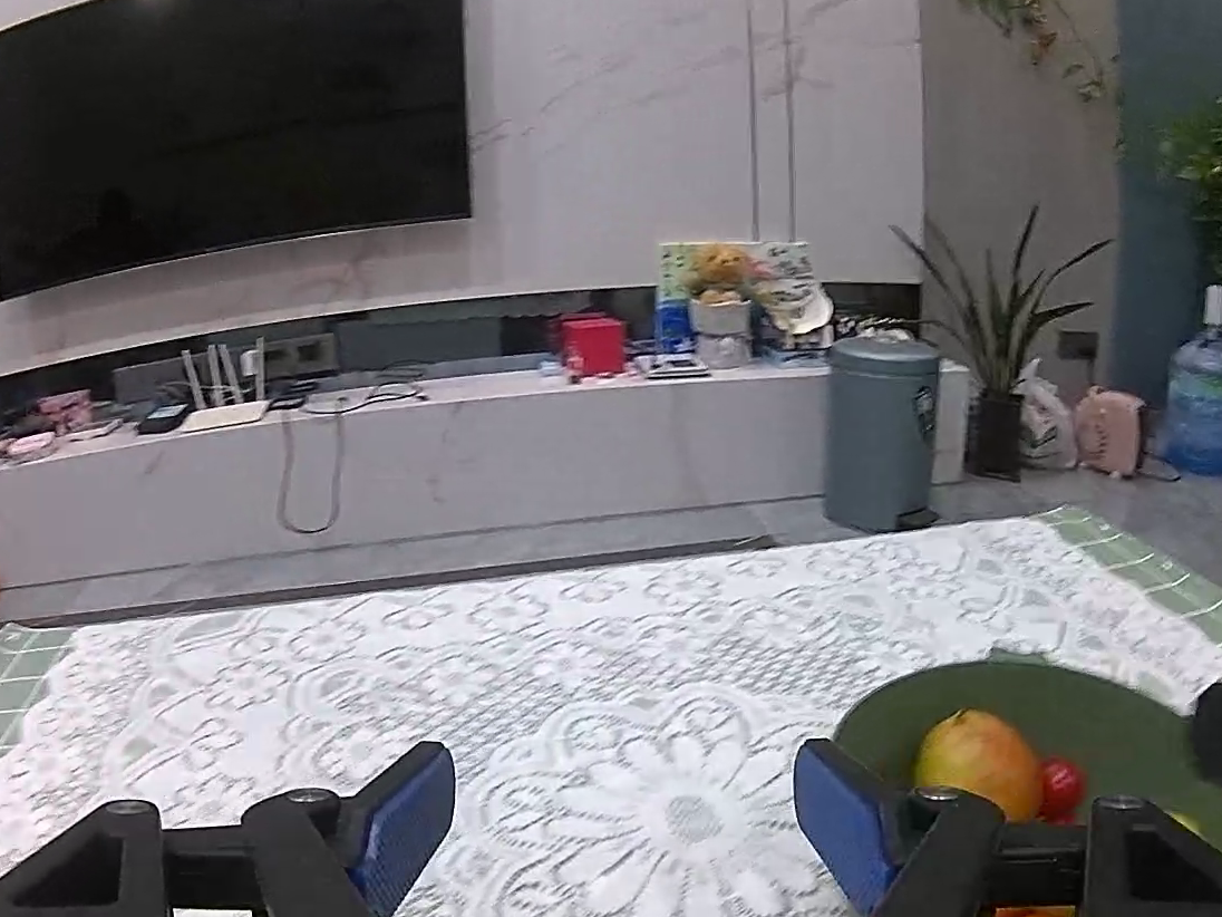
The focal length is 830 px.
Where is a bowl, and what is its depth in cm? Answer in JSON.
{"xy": [1122, 696], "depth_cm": 35.2}
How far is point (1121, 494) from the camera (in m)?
1.979
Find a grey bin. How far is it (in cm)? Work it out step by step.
Location: (882, 434)
Endpoints: (825, 430), (935, 434)
Size in the image = sqrt((935 - 825)**2 + (434 - 430)**2) = 110 px
Real size ~ 24.9 cm
Distance = focal length * real size / size in the image = 830 * 24.9 / 110 = 187.9 cm
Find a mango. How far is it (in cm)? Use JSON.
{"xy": [977, 763], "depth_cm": 34.3}
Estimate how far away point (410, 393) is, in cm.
183.1
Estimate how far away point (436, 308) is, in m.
1.948
